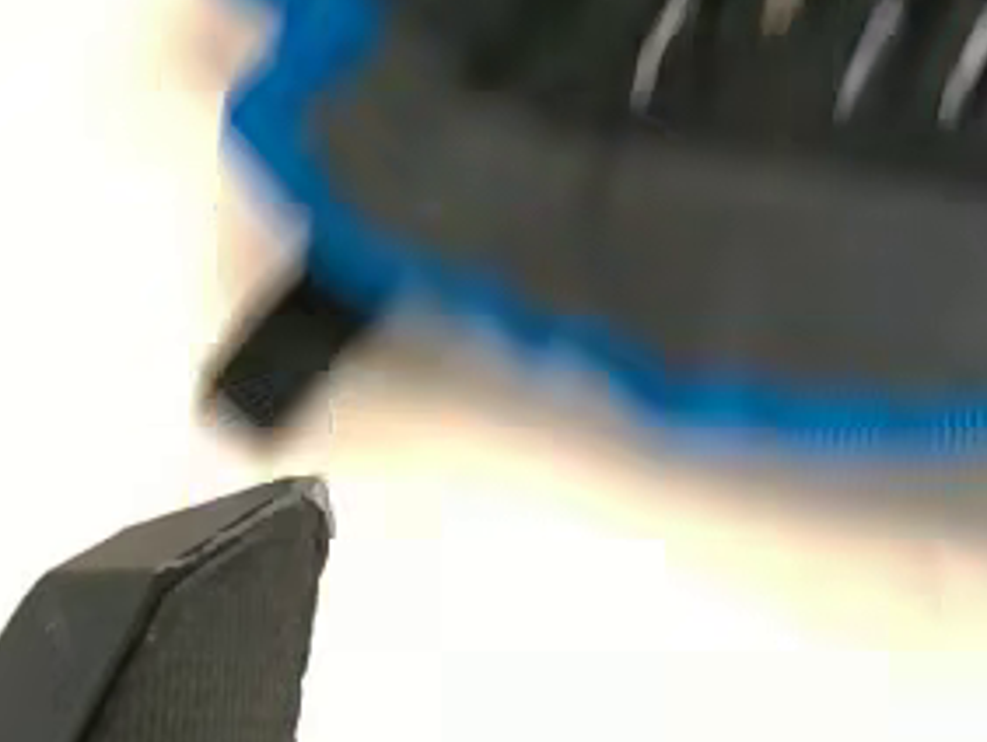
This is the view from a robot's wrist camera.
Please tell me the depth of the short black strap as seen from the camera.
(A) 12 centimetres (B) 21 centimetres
B
